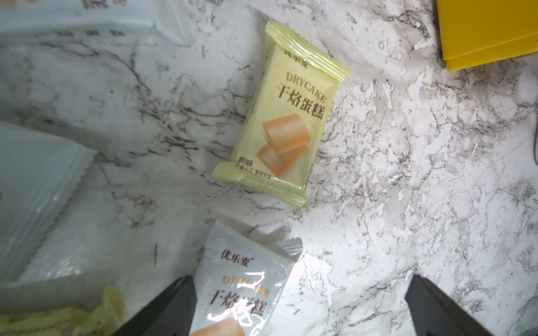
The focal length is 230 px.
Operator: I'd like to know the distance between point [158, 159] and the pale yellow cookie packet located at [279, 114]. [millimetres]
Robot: 60 millimetres.
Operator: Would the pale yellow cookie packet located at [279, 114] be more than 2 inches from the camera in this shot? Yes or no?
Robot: Yes.
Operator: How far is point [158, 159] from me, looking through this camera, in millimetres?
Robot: 113 millimetres.
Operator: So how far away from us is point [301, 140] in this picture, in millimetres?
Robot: 122 millimetres.
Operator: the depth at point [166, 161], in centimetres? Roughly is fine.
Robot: 11 centimetres.
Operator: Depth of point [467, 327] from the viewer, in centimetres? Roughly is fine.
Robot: 6 centimetres.
